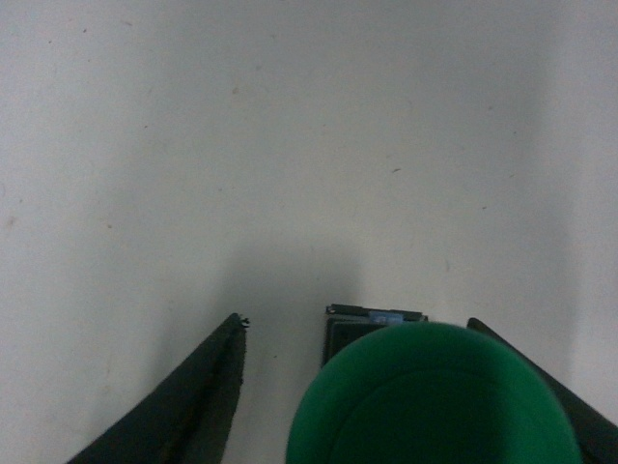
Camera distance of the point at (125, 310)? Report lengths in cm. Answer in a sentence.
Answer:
The estimated depth of the point at (125, 310) from the camera is 12 cm.
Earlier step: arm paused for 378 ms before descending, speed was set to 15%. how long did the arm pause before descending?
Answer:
It paused for 378 ms.
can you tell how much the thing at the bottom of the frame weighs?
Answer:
No, I can't tell its weight from a photo.
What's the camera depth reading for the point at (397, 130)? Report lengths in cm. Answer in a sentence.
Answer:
The distance between the lens and the point at (397, 130) is 14 cm.
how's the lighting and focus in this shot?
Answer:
The lighting is dim and the image is a bit soft, especially close to the camera.
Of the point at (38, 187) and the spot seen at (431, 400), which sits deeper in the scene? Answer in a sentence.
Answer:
Of the point at (38, 187) and the spot seen at (431, 400), the more distant from the viewpoint is the point at (38, 187).
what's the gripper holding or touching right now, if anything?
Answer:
Possibly a round green object; contact isn't clear
